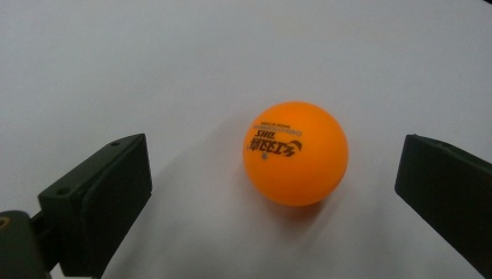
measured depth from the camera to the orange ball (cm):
8
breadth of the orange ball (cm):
4
